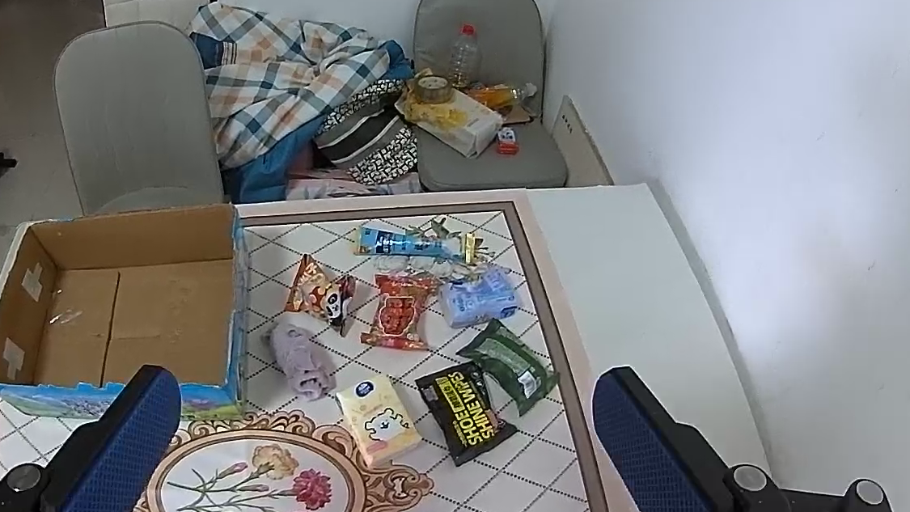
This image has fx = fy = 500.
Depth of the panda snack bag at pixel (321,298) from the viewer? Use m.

That's 0.630 m.

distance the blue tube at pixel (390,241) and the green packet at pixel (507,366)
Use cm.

Close to 25.0 cm.

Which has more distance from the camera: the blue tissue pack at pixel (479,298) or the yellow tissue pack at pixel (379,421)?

The blue tissue pack is farther.

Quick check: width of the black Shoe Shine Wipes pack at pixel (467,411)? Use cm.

roughly 6.9 cm

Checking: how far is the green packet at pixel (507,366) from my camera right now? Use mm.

That's 583 mm.

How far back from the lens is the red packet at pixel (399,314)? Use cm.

About 64.0 cm.

